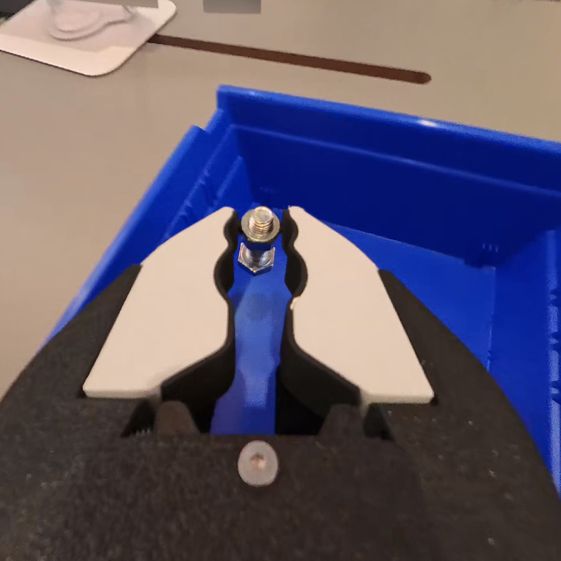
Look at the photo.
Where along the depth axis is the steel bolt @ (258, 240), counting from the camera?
Maybe 5.1 in.
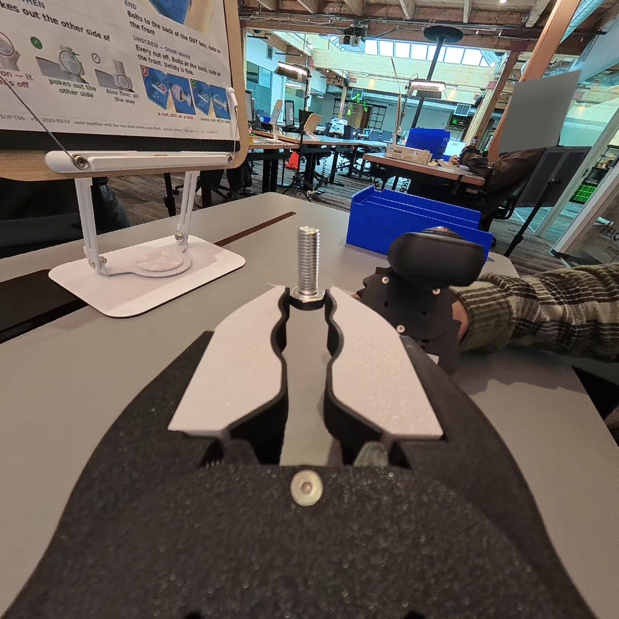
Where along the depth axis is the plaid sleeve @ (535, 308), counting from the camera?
Maybe 11.3 in.
